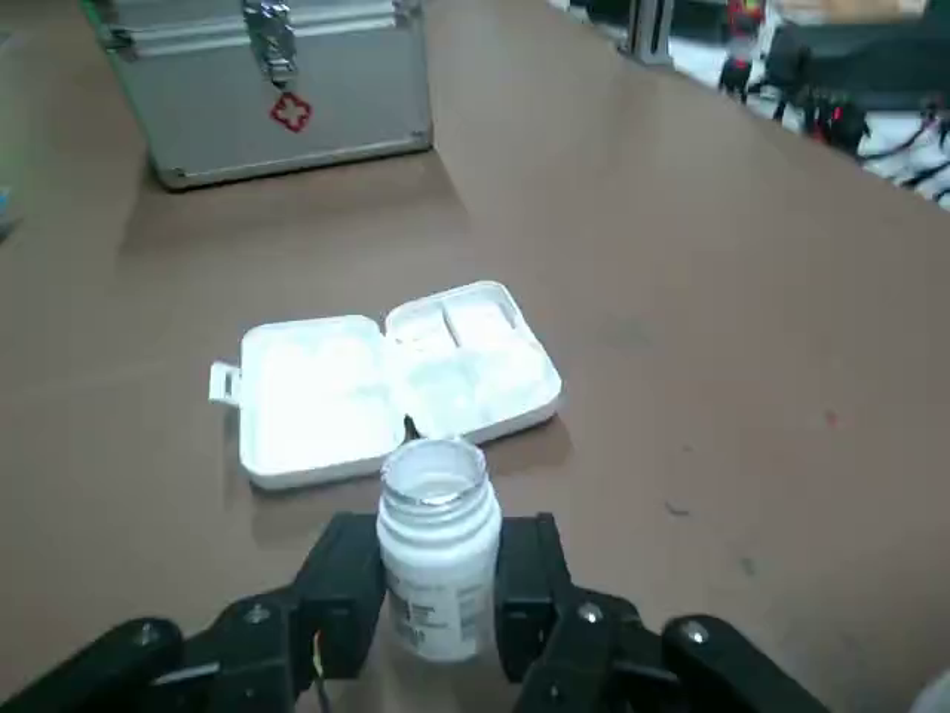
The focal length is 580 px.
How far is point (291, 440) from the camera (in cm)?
26.9
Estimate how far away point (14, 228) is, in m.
0.474
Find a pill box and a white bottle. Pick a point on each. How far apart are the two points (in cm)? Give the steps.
Pill box: pixel (389, 375), depth ~ 30.4 cm
White bottle: pixel (434, 523), depth ~ 12.4 cm
Offset in the image plane ~ 4.7 cm
Depth offset = 30.4 - 12.4 = 18.0 cm
Straight-line distance = sqrt(offset in the image plane**2 + depth offset**2) = sqrt(4.7**2 + 18.0**2) = 18.6 cm
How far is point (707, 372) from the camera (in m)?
0.317
